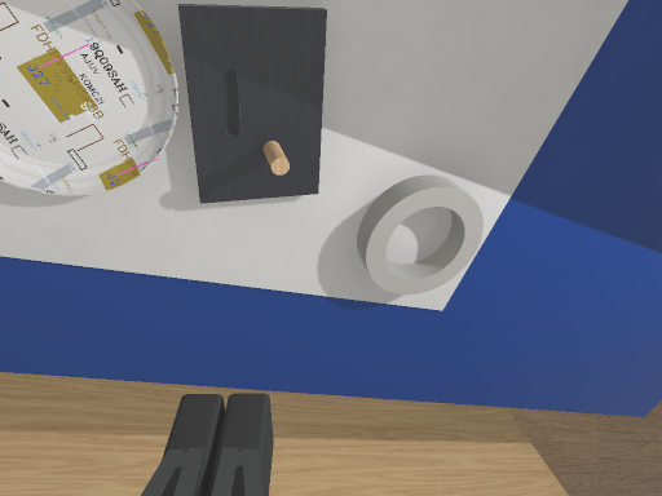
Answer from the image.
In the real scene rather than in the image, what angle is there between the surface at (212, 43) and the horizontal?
0 deg.
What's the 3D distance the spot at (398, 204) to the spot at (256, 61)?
15.5 cm.
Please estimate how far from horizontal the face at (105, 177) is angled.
32 deg.
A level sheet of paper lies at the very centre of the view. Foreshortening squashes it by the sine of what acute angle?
52 deg.
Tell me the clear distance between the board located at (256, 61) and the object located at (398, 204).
5.4 cm.
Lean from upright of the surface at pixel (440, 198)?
90 deg.
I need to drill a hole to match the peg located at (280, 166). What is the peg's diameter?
1.2 cm.
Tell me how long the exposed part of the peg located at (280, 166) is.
3.2 cm.
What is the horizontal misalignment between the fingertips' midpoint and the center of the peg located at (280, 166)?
6.2 cm.
